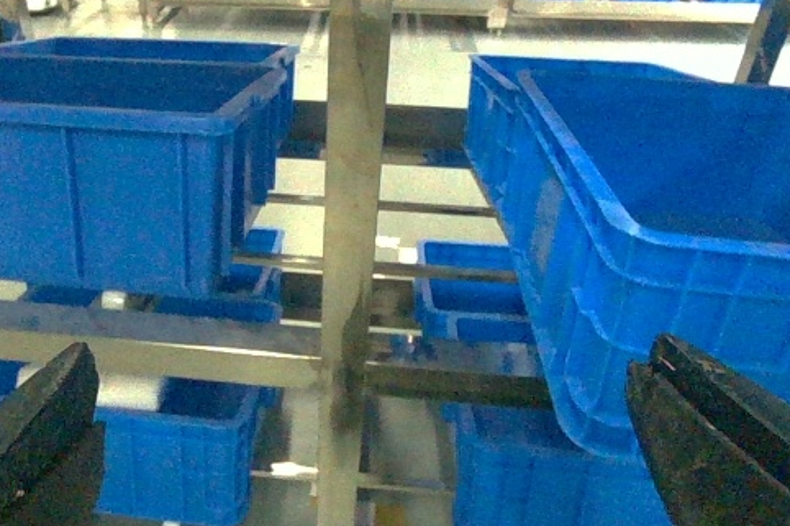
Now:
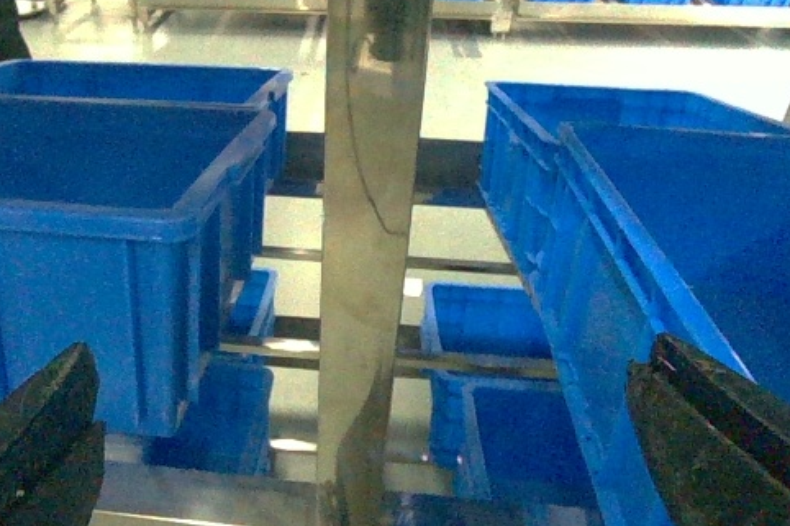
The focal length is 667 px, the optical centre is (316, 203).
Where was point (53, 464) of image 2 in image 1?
on the gripper
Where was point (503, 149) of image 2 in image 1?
[482, 109]
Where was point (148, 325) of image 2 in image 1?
[193, 205]
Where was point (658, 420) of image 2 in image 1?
on the gripper
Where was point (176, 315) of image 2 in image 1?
[214, 197]
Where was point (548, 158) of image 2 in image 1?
[512, 102]
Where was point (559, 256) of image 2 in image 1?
[517, 177]
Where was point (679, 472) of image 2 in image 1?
on the gripper
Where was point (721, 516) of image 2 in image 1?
on the gripper
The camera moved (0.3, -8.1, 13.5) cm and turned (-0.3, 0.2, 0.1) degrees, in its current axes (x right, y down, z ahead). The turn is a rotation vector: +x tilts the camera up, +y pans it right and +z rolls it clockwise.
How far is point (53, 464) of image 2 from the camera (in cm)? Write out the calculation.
Match in image 1: it moves with the camera, so can't triangulate
Depth ~ 8.4 cm
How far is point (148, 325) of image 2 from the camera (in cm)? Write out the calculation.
Match in image 1: (193, 205)
Lens distortion: small
Without the rotation = (193, 205) rotated by (0.3, -0.2, -0.1) degrees = (191, 202)
Parallax in y = 202 - 325 = -123 px
Pixels from centre = 202 - 203 = -1 px
Depth = (focal length * move down - pixels from centre * move ahead) / parallax = (667 * (-8.1) - (-1) * 13.5) / (-123) = (-5402.7 - (-13.5)) / (-123) = -5389.2 / (-123) = 43.8 cm
